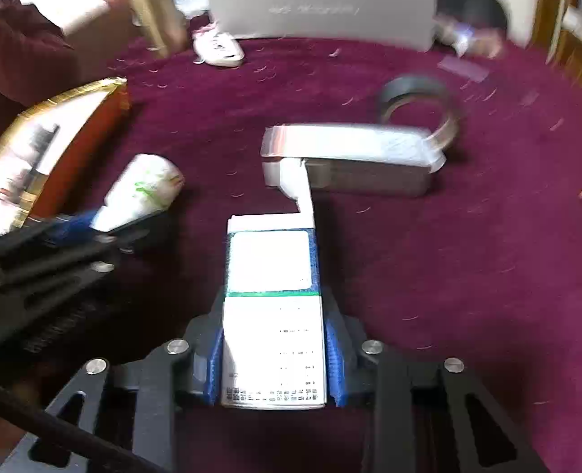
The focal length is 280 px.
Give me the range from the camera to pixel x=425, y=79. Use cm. 12.7cm
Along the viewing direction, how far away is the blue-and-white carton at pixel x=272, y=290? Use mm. 97mm
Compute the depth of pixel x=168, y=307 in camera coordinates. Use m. 0.133m
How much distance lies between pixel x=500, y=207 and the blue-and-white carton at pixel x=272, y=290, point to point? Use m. 0.155m
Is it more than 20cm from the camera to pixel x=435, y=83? No
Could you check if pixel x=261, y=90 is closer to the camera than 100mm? No
